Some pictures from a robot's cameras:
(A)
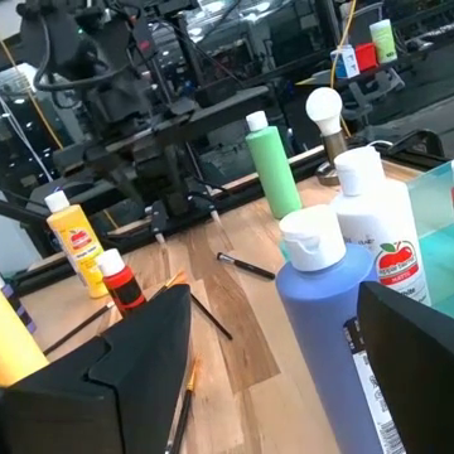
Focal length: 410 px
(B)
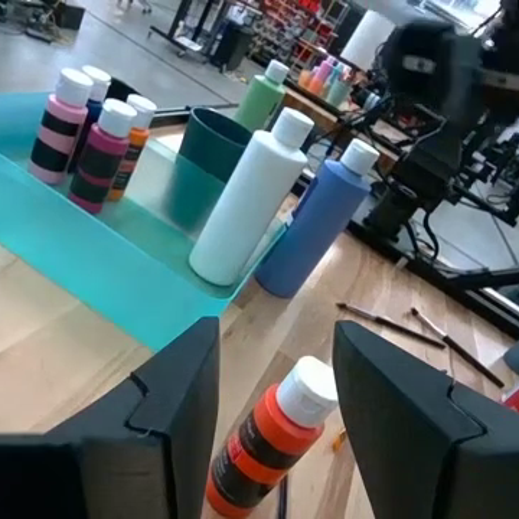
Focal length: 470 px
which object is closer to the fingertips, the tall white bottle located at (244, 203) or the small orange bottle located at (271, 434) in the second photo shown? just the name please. small orange bottle
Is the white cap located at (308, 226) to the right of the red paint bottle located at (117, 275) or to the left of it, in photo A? right
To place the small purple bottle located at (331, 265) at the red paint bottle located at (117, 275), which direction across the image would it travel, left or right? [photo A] left
